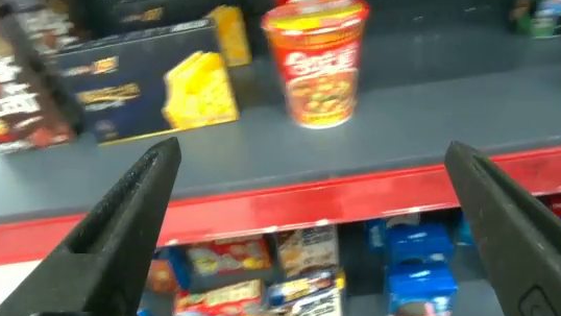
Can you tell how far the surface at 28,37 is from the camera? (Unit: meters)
Around 0.352 m
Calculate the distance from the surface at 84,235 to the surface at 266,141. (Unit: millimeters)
Around 269 mm
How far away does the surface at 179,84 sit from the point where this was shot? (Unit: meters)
Around 0.347 m
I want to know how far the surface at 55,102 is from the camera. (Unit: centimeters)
Around 36.6 cm
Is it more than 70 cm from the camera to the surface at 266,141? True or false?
False
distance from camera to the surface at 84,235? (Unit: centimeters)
Around 8.0 cm
